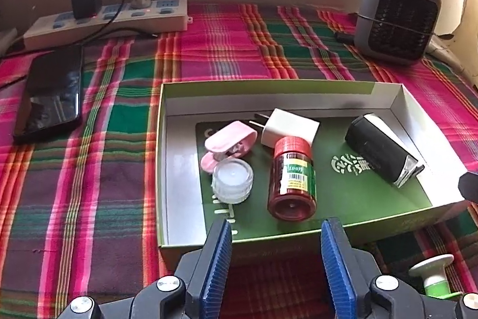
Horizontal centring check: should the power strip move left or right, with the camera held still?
right
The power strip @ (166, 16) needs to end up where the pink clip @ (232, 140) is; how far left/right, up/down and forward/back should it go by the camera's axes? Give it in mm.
116 millimetres to the right, 173 millimetres down, 144 millimetres back
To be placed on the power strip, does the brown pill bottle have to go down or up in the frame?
up
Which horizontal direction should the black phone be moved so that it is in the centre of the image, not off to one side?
right
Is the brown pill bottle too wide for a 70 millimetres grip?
no
